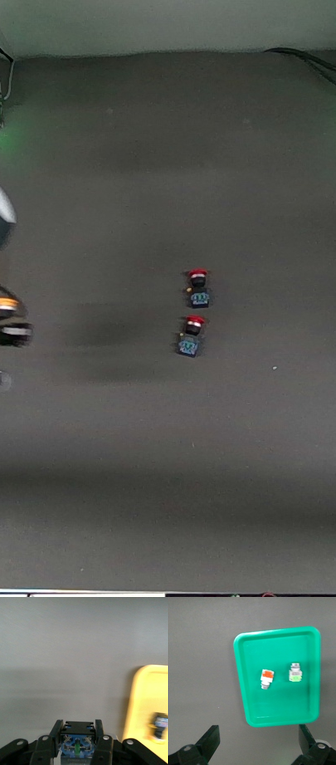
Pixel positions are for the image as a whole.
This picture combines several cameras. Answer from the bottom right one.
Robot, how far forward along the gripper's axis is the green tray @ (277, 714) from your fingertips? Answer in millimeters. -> roughly 345 millimeters
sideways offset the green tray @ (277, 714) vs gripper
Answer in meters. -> right 0.046 meters
